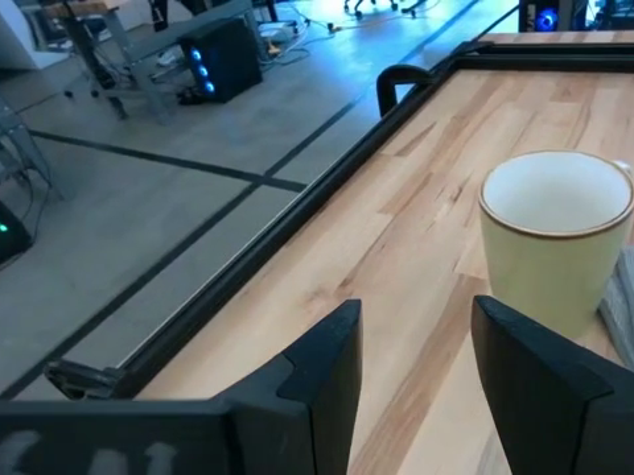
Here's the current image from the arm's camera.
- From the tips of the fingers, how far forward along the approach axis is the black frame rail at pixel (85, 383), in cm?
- 18.5cm
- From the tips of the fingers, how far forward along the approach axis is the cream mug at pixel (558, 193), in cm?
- 17.6cm
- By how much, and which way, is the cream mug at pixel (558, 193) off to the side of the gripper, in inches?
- right 4.2in
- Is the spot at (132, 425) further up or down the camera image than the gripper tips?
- down
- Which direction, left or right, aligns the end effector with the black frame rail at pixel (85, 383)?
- left
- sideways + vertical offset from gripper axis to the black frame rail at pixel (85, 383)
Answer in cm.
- left 24.6cm, then down 16.9cm
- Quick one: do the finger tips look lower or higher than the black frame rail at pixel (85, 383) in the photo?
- higher
